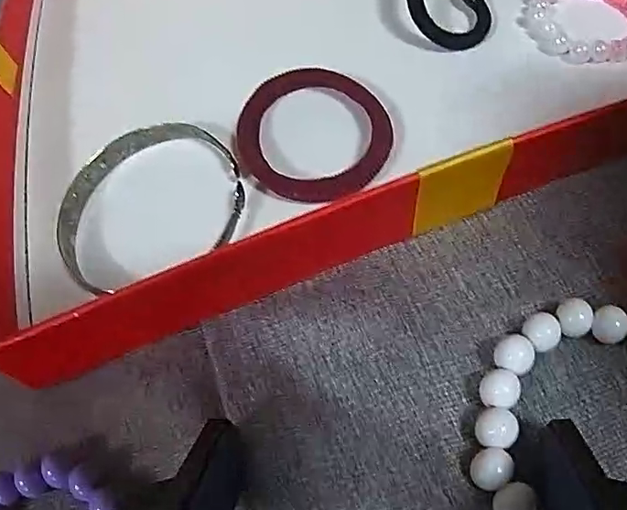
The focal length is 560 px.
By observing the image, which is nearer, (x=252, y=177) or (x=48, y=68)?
(x=252, y=177)

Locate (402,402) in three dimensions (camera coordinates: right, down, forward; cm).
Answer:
(2.0, 3.4, 12.6)

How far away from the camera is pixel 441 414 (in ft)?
0.403

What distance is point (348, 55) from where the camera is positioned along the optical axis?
0.188m

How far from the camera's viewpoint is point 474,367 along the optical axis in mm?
127

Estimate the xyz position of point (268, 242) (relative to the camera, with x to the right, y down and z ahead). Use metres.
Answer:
(-0.010, -0.003, 0.129)

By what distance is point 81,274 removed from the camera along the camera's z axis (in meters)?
0.162

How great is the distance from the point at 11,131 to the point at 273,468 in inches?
6.48

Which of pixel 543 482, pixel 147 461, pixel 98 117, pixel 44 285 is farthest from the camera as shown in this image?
pixel 98 117

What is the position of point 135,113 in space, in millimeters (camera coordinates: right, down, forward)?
(-65, -51, 194)

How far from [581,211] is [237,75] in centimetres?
12.4

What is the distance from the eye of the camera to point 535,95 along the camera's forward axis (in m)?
0.166

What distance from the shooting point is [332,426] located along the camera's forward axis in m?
0.126

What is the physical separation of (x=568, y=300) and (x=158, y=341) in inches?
4.22

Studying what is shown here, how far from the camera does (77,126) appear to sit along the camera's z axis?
198 millimetres

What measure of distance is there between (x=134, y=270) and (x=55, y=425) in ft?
0.164

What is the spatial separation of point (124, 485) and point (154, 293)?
1.92 inches

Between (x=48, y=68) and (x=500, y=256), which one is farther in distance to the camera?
(x=48, y=68)

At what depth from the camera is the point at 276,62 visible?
19.3 centimetres

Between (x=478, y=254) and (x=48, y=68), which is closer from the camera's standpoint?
(x=478, y=254)

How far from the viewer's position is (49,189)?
18.4 cm

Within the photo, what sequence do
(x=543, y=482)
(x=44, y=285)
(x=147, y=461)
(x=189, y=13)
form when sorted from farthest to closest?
(x=189, y=13)
(x=44, y=285)
(x=147, y=461)
(x=543, y=482)

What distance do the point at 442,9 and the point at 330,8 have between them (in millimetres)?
43
